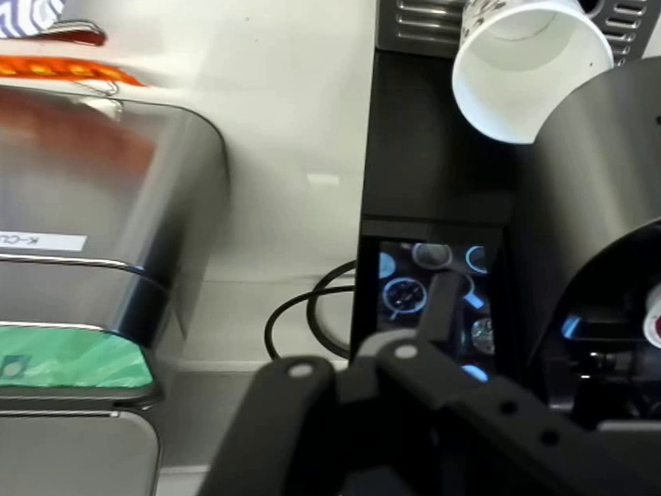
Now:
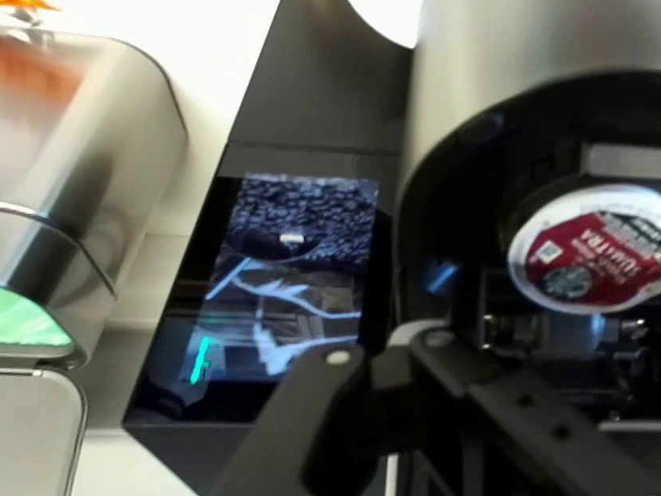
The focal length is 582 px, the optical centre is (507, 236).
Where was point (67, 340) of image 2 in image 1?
[144, 381]
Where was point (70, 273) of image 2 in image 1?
[163, 319]
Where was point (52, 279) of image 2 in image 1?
[153, 325]
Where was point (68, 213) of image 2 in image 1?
[158, 265]
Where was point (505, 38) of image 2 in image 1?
[651, 171]
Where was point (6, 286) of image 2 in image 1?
[117, 332]
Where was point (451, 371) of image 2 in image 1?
on the gripper
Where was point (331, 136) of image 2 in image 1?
[437, 209]
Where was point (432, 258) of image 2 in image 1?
[570, 313]
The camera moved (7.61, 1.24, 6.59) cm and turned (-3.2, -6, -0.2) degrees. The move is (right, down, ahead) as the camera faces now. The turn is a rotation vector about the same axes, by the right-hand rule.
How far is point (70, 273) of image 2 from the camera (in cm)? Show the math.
Match in image 1: (163, 319)
Lens distortion: small
With the camera's turn undone = (163, 319) rotated by (3.2, 6, 0.2) degrees = (242, 281)
Shift in x = 242 - 70 = 172 px
Pixels from centre = 242 - 507 = -265 px
Depth = (focal length · move right - pixels from centre · move ahead) / shift = (582 · 7.61 - (-265) · 6.59) / 172 = (4429.02 - (-1746.35)) / 172 = 6175.37 / 172 = 35.9 cm
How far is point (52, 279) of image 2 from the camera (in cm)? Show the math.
Match in image 1: (153, 325)
Lens distortion: small
With the camera's turn undone = (153, 325) rotated by (3.2, 6, 0.2) degrees = (234, 287)
Shift in x = 234 - 52 = 182 px
Pixels from centre = 234 - 507 = -273 px
Depth = (focal length · move right - pixels from centre · move ahead) / shift = (582 · 7.61 - (-273) · 6.59) / 182 = (4429.02 - (-1799.07)) / 182 = 6228.09 / 182 = 34.2 cm
